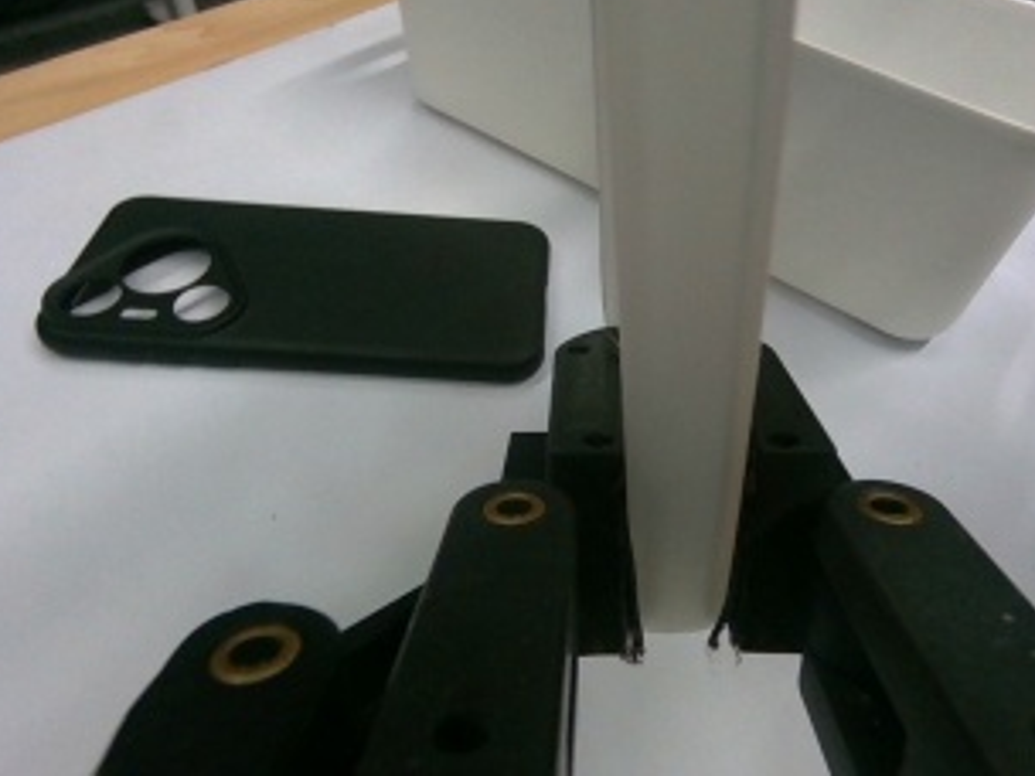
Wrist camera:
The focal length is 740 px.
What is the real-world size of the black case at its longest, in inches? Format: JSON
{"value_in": 6.3}
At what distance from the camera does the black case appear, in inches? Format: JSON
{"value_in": 10.0}
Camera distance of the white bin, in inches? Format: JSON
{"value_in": 8.9}
